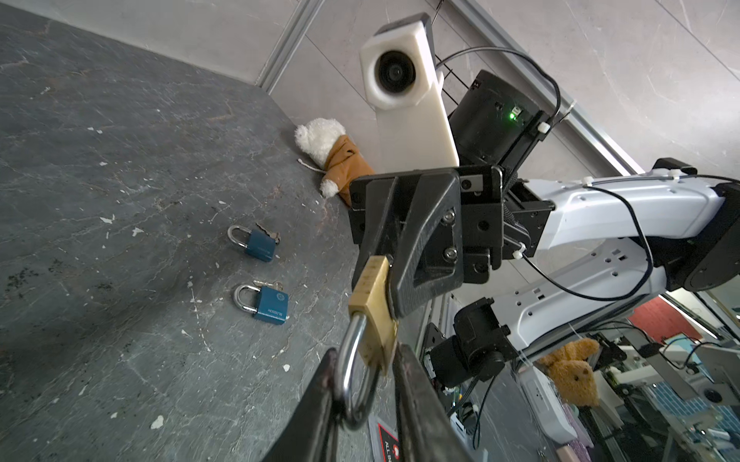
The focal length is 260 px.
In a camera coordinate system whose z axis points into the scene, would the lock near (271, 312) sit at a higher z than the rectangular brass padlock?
Yes.
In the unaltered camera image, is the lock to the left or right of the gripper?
Left.
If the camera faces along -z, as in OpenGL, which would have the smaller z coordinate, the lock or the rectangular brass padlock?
The lock.
